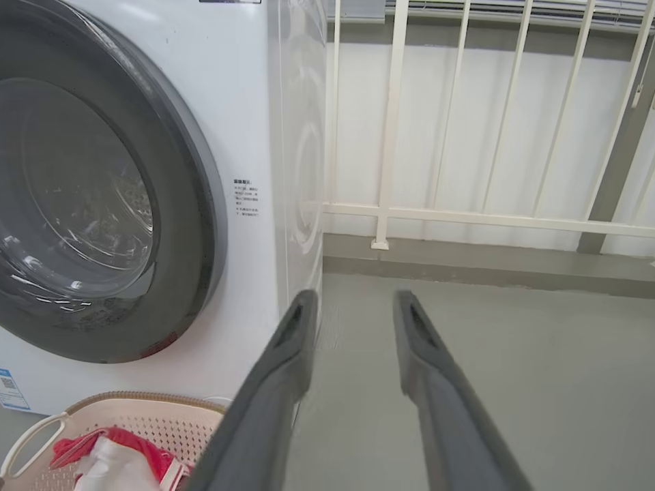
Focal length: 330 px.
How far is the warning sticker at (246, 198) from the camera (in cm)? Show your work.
True size: about 4.7 cm
Endpoints: (245, 179), (248, 216)
Size in pixels = sqrt((248 - 245)^2 + (216 - 179)^2) = 37 px
Depth = focal length * true size / size in pixels = 330 * 4.7 / 37 = 41.9 cm
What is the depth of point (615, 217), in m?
1.315
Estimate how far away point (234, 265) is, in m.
0.460
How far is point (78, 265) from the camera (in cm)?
53.6
